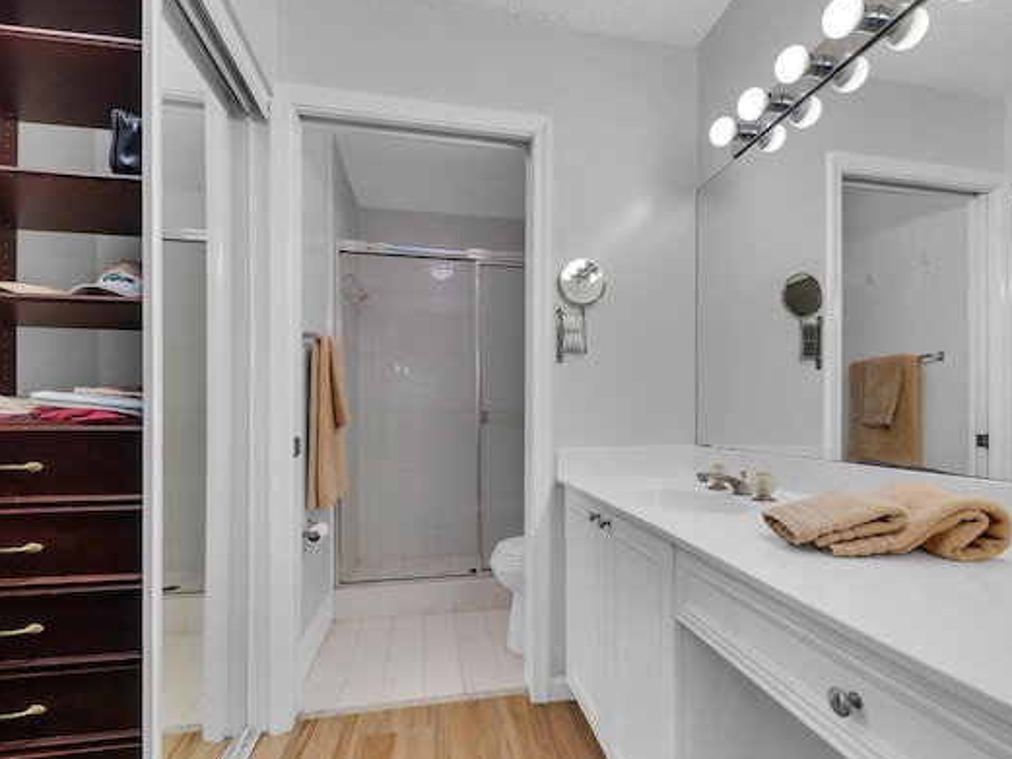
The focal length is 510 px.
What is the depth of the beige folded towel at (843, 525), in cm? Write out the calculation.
Edge pixels: (776, 536), (897, 503)
Real size ≈ 20.6 cm
Size in the image = sqrt((897 - 776)^2 + (536 - 503)^2) = 125 px
Distance = focal length * real size / size in the image = 510 * 20.6 / 125 = 84.0 cm
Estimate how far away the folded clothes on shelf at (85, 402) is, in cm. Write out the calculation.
Edge pixels: (28, 395), (142, 407)
Real size ≈ 20.2 cm
Size in the image = sqrt((142 - 28)^2 + (407 - 395)^2) = 115 px
Distance = focal length * real size / size in the image = 510 * 20.2 / 115 = 89.6 cm
